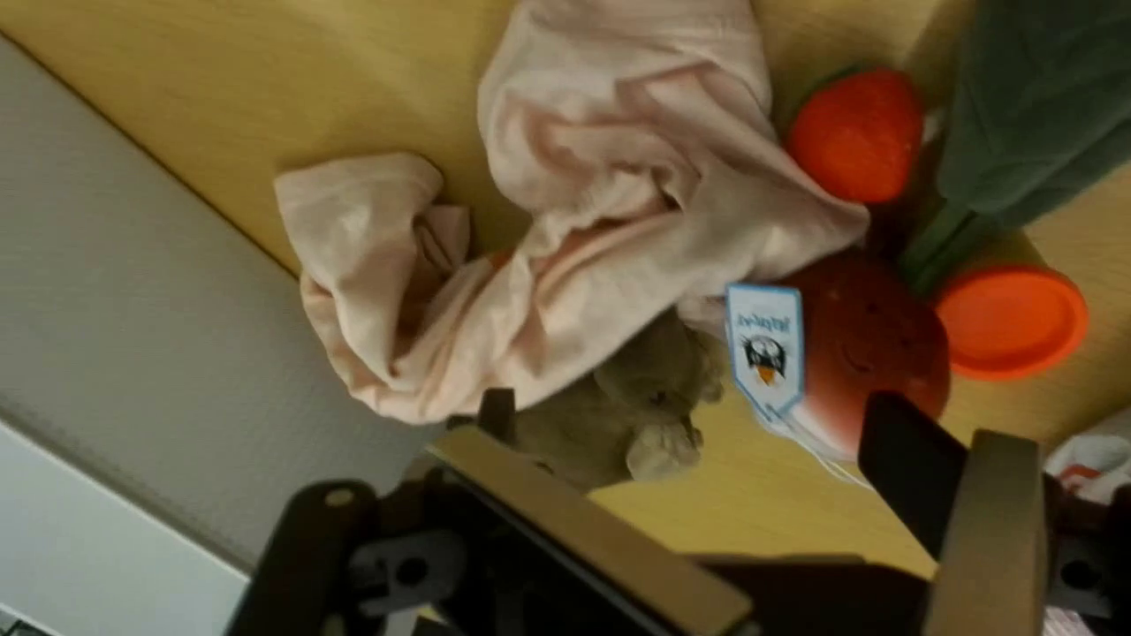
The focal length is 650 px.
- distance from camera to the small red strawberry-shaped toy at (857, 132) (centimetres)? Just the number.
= 22
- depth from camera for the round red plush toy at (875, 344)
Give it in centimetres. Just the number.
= 22
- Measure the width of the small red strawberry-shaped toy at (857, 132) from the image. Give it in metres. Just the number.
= 0.04
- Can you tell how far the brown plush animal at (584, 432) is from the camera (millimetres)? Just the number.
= 308
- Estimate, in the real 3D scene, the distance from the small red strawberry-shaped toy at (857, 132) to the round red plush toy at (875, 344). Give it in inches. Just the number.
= 3
